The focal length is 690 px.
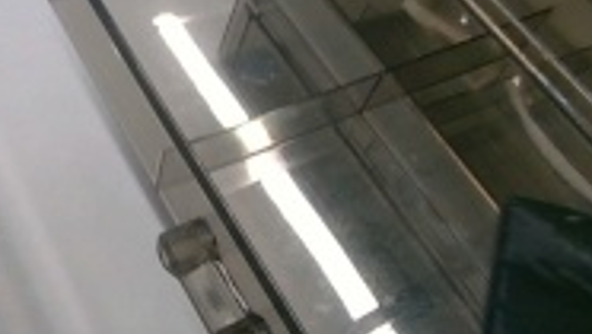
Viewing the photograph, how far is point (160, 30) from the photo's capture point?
0.966 feet

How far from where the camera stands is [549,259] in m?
0.086

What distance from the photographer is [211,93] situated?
283 millimetres

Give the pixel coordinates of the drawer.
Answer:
(329, 224)

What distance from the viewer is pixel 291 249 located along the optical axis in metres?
0.253

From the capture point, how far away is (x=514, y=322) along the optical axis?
9.3cm

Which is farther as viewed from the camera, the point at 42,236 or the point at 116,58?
the point at 42,236

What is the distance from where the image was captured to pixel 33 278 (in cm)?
21.4

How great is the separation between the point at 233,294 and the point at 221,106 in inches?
5.73

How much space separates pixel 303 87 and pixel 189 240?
0.388 feet

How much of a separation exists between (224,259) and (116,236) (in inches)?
3.79

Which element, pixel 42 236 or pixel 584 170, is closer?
pixel 584 170

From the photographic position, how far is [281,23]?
0.255 metres

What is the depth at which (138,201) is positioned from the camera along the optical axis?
0.244 m

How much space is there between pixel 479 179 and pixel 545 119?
0.026 m

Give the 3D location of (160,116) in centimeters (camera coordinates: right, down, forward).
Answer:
(-3.0, -1.1, 15.3)

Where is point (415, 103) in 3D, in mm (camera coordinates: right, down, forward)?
(34, -19, 216)
